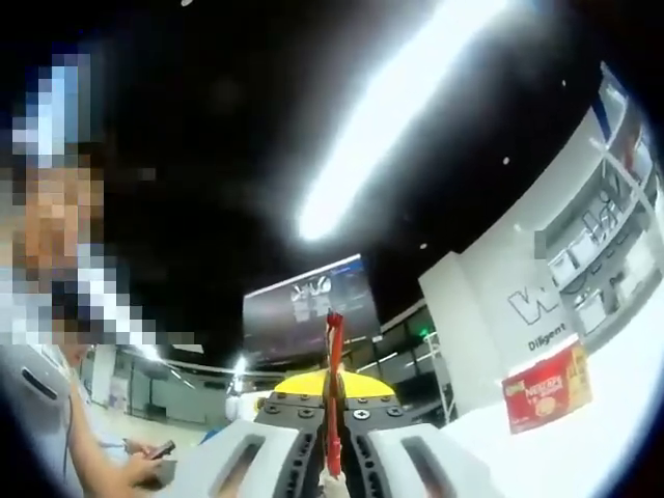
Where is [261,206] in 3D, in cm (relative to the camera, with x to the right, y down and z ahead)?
(-70.9, -58.9, 202.0)

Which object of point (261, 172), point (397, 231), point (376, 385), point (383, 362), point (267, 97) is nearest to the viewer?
point (376, 385)

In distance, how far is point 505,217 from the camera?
2200mm

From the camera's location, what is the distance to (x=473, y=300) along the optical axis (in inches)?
90.73

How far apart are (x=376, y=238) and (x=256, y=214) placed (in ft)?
4.49

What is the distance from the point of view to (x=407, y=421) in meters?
0.06

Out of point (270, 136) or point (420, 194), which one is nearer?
point (270, 136)

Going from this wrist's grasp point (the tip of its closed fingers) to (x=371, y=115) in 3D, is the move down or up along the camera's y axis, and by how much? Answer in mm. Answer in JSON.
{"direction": "up", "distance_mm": 1128}

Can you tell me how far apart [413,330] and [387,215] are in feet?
7.79

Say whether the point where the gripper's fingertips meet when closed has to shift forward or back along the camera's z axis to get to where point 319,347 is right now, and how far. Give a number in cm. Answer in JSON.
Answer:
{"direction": "forward", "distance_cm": 61.9}

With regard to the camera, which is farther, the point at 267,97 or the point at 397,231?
the point at 397,231

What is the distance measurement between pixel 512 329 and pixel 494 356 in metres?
0.40

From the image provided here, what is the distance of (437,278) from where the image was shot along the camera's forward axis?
113.06 inches

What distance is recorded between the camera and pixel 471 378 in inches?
78.44

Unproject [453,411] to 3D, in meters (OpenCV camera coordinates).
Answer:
(1.504, 1.817, 2.008)

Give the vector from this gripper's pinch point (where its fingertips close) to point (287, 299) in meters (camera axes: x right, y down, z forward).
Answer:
(-0.205, 0.081, 0.770)

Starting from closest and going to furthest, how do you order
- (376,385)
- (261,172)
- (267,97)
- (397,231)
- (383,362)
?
(376,385) < (267,97) < (261,172) < (397,231) < (383,362)

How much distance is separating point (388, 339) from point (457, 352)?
1.96 meters

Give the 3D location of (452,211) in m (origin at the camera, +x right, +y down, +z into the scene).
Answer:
(1.398, -0.658, 2.259)

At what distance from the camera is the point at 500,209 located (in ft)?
7.14

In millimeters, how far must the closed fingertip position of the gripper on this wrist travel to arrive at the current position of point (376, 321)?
610

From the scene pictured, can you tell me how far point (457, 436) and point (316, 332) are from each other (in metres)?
0.68

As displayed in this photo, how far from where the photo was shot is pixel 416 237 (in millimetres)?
2560

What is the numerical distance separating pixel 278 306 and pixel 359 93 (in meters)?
1.59

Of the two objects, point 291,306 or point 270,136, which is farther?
point 270,136

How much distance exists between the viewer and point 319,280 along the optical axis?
0.88m

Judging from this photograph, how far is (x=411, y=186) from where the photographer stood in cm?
202.5
